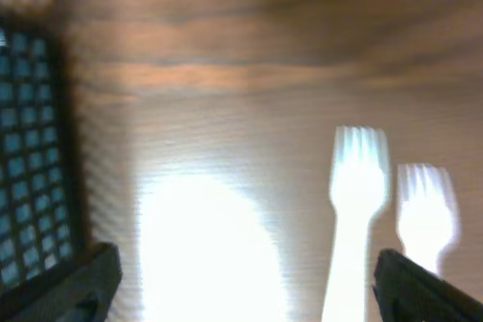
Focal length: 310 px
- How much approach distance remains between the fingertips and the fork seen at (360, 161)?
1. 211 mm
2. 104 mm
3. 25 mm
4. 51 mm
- 2. 104 mm
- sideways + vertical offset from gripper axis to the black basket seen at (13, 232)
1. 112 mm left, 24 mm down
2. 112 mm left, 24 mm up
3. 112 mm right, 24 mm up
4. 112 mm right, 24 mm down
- 1. 112 mm left, 24 mm down
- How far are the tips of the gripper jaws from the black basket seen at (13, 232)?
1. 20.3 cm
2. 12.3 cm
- 2. 12.3 cm
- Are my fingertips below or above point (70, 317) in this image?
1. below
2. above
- 2. above
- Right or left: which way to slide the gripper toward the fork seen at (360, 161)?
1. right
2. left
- 1. right
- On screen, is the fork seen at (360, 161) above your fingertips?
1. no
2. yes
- 2. yes
